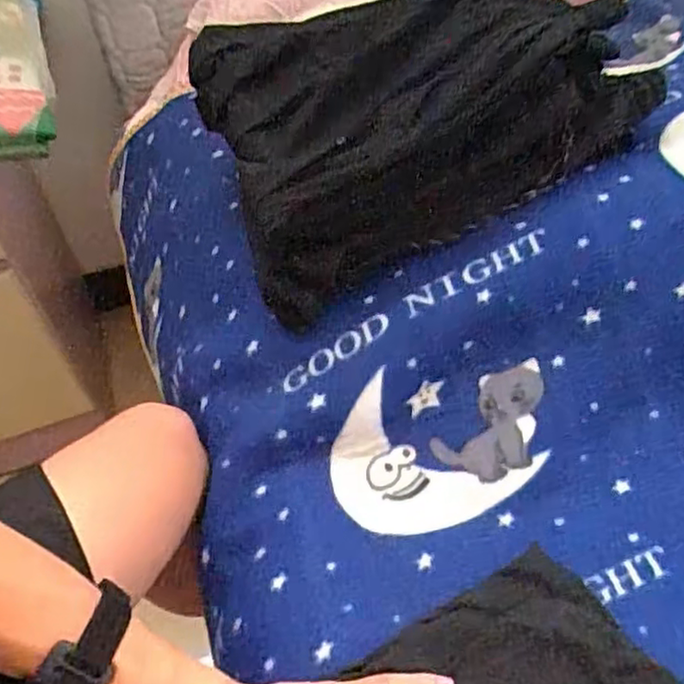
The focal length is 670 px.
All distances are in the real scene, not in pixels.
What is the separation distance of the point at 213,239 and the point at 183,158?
0.135 m

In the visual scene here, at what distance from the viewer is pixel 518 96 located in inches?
23.17

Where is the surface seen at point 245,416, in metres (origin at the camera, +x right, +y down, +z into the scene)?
(-0.083, 0.064, 0.577)

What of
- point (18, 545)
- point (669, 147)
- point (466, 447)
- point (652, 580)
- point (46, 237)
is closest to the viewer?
point (18, 545)

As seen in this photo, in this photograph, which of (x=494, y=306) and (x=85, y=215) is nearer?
(x=494, y=306)

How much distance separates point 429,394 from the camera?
1.827 ft

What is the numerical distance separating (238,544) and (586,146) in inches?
17.95

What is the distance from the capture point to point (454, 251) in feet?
1.856

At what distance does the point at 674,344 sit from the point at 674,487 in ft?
0.391

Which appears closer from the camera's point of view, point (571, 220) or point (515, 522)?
point (515, 522)

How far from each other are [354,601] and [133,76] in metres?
0.937

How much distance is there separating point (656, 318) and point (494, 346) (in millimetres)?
138

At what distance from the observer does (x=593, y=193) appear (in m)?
0.579

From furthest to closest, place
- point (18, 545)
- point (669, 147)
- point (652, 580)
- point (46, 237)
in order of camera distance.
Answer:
point (46, 237)
point (669, 147)
point (652, 580)
point (18, 545)

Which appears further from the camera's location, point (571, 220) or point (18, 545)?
point (571, 220)

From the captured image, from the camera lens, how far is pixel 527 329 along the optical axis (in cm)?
55.4

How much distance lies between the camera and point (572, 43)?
58.4 cm

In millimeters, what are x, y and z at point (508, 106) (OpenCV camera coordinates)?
(148, -209, 588)

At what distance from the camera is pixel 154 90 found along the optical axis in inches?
42.37

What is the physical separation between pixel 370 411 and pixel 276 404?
0.079 m

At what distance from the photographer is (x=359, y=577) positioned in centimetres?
49.0

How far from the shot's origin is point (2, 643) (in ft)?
1.143

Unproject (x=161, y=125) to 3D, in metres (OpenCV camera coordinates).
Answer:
(-0.220, -0.264, 0.810)
